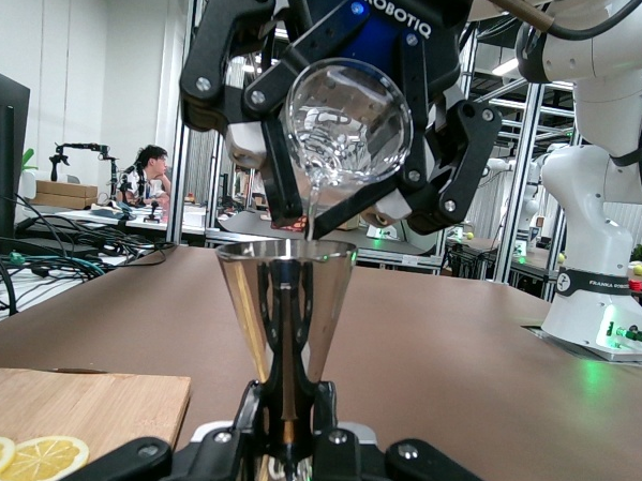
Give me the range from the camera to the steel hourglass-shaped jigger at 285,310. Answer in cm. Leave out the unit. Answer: 12.2
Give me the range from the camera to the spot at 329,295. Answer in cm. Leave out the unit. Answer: 12.7
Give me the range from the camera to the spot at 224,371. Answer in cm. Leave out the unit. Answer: 50.6
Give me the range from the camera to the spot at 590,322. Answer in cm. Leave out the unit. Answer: 78.0
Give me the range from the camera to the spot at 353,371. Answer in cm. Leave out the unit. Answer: 55.9
